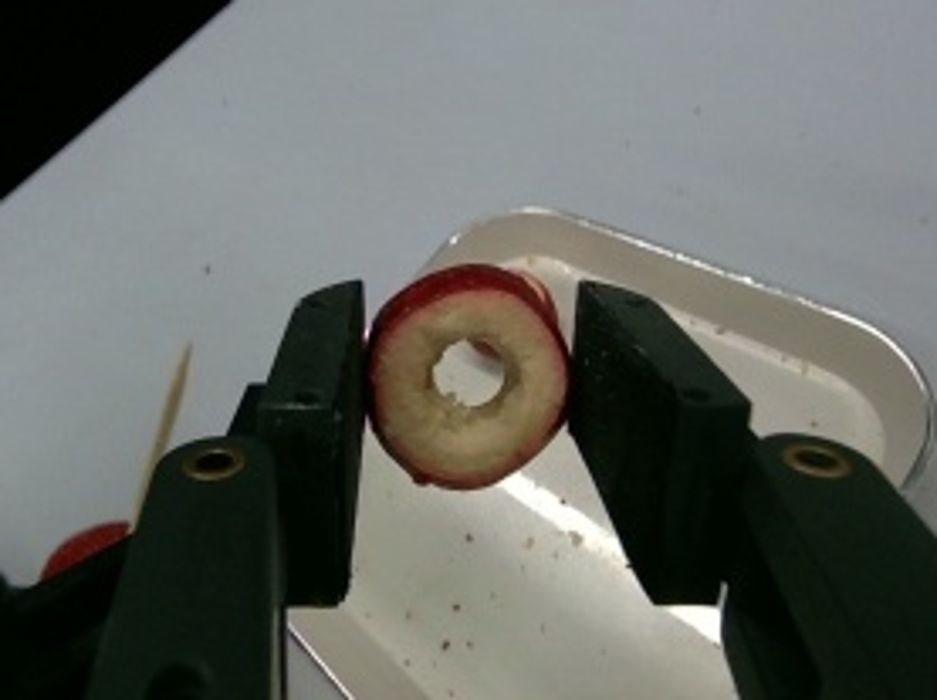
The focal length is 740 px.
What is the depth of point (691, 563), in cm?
7.3
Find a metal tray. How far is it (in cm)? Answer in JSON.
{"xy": [495, 607], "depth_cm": 19.0}
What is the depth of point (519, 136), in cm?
30.6
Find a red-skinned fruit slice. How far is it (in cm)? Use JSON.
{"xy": [454, 444], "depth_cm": 8.2}
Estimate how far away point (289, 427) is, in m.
0.070
